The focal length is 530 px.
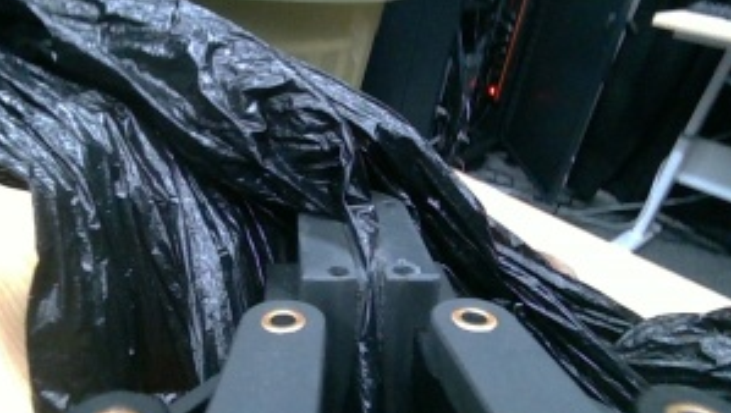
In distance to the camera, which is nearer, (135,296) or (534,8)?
(135,296)

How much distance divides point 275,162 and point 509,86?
7.002ft

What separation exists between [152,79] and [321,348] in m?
0.08

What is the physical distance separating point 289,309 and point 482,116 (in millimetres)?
2146

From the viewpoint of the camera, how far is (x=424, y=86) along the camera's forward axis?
1721mm

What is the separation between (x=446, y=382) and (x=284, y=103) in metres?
0.07

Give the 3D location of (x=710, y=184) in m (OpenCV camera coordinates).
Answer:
(1.040, -0.069, 1.740)

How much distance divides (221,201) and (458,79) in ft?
6.19

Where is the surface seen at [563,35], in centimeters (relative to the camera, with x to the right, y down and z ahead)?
(64.7, -56.7, 182.6)

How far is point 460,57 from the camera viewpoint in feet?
6.16

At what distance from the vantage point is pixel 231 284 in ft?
0.31

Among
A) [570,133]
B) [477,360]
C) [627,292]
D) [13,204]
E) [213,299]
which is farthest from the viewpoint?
[570,133]

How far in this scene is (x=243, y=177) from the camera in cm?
10.4

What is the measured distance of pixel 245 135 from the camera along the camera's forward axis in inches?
4.06

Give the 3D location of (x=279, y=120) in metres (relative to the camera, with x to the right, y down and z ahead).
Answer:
(-0.018, -0.018, 0.108)

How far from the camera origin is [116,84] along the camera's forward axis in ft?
0.36

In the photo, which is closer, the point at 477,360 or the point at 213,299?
the point at 477,360

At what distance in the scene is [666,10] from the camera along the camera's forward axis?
67.78 inches

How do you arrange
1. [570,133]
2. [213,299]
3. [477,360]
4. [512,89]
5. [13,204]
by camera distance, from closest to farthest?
[477,360]
[213,299]
[13,204]
[570,133]
[512,89]

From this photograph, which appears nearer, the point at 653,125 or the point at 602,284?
the point at 602,284

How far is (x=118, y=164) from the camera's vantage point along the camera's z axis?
0.328 ft

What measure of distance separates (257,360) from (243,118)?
0.06 meters

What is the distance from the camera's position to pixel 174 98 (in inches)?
4.33
